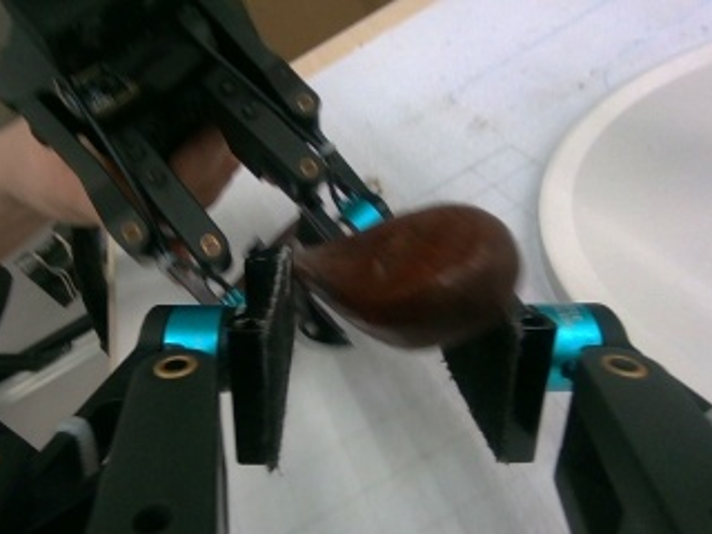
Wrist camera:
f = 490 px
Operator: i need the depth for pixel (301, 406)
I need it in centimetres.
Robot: 19.9
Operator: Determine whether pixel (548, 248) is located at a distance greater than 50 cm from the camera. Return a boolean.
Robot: false
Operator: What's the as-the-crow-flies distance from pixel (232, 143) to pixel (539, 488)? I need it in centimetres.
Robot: 15.3
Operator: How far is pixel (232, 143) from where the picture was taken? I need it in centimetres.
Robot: 17.4
